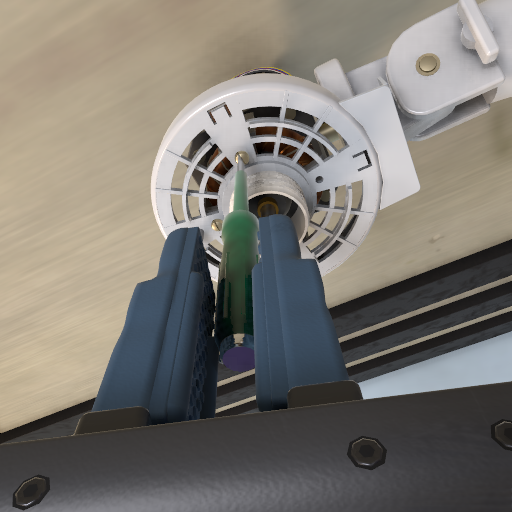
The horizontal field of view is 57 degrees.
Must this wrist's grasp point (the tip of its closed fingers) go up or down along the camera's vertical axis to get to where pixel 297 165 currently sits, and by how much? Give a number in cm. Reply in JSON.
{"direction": "up", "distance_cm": 4.8}

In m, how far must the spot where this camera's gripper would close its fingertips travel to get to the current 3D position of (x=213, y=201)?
0.126

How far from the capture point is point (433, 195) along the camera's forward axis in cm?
54.7

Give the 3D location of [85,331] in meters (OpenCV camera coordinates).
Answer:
(-0.232, 0.103, 0.638)

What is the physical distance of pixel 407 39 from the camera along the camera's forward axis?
0.253 meters

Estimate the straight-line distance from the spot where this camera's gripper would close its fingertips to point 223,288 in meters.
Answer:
0.013

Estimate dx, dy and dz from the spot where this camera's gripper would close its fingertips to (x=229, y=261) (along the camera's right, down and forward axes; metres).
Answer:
(-0.002, 0.001, 0.000)

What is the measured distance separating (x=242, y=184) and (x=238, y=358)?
0.098m

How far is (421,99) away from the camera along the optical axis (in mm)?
249

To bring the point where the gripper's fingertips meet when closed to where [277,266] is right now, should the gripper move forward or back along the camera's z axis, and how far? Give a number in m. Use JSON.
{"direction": "back", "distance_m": 0.036}

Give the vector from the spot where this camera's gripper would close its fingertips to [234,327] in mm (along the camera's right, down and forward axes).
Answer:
(1, 19, -25)

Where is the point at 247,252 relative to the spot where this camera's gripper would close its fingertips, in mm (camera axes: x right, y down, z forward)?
(4, -2, 4)

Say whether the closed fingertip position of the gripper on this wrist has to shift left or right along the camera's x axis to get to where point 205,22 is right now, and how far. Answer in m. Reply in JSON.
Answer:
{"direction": "left", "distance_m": 0.028}

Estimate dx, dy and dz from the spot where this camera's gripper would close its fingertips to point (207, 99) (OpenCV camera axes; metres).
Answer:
(-0.017, -0.076, 0.071)

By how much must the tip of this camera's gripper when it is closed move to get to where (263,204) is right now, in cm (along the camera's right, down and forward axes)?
(1.0, -2.8, 9.2)

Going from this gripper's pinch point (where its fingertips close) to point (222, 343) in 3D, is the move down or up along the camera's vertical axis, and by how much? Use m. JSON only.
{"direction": "down", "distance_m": 0.023}

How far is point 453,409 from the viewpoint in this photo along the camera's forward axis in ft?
0.204

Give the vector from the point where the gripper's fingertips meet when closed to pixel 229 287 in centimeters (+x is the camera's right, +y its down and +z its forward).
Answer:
(-0.1, 0.9, -1.1)
